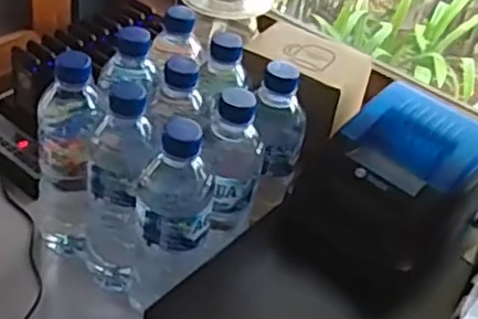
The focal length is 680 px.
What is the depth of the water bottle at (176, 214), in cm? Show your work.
Edges: (176, 115), (161, 296)
True size ≈ 15.8 cm
Apparent size = √((176 − 161)² + (296 − 115)²) = 182 px
Depth = focal length × true size ÷ apparent size = 680 × 15.8 ÷ 182 = 59.0 cm
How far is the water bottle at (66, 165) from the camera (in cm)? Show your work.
Edges: (69, 50), (69, 254)
True size ≈ 19.5 cm
Apparent size = 254 − 50 = 204 px
Depth = focal length × true size ÷ apparent size = 680 × 19.5 ÷ 204 = 65.0 cm
